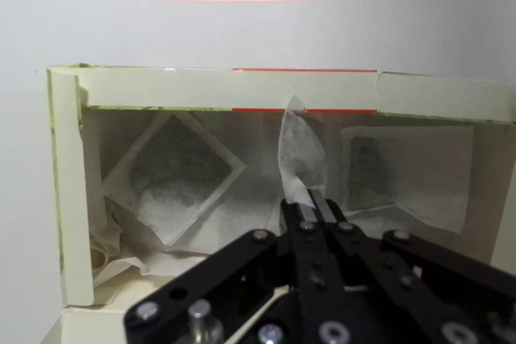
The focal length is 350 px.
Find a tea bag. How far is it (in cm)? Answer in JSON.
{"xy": [303, 153], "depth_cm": 17.4}
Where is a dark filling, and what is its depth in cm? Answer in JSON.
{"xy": [182, 165], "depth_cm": 22.2}
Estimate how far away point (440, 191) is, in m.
0.212
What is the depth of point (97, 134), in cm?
19.0
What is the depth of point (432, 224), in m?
0.215
